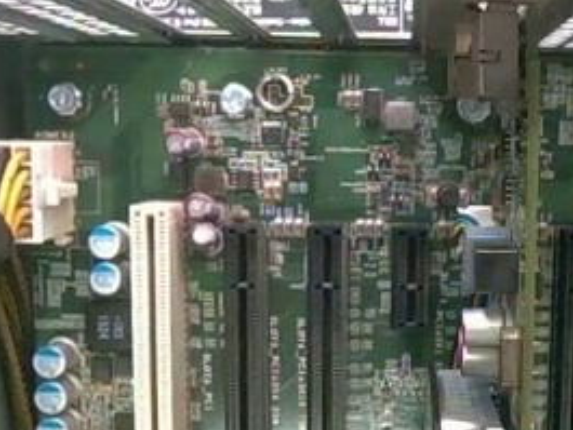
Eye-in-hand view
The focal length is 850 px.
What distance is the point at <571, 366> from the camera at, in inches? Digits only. 8.1
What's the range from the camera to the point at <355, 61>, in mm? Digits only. 211
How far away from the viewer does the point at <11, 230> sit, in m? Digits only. 0.193
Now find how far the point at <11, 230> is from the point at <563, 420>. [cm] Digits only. 13.7
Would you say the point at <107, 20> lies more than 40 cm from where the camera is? No
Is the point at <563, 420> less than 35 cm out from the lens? Yes
